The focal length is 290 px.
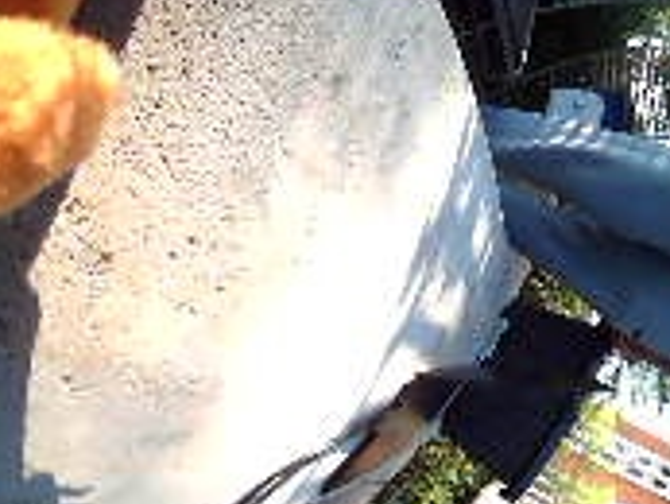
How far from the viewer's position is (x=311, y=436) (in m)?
0.263

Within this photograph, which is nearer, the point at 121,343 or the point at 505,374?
the point at 121,343

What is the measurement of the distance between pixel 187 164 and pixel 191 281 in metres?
0.051

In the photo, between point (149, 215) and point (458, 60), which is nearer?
point (149, 215)

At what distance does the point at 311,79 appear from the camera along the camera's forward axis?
4.85 inches

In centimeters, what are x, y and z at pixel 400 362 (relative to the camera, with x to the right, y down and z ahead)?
(7.7, 13.0, 33.4)

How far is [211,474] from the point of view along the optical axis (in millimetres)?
189

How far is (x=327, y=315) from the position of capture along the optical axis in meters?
0.199

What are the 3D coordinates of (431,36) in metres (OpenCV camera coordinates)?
(0.073, -0.152, 0.172)

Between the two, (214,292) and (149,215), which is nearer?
(149,215)

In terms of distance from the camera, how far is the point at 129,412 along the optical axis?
0.121 m

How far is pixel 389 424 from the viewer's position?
370 millimetres

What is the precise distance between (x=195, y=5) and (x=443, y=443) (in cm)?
462.1

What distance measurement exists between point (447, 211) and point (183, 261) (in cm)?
23.8

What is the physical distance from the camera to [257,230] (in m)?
0.135

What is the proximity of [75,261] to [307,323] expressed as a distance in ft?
0.446

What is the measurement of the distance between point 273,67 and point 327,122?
0.133 feet

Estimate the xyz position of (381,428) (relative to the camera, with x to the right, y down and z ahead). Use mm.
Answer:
(63, 232, 356)

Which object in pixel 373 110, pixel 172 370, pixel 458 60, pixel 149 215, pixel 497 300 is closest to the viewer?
pixel 149 215

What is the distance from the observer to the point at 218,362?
149 millimetres

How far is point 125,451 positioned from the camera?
0.415 ft

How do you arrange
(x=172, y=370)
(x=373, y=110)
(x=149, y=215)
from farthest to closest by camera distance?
(x=373, y=110) → (x=172, y=370) → (x=149, y=215)

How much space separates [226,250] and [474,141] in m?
0.263
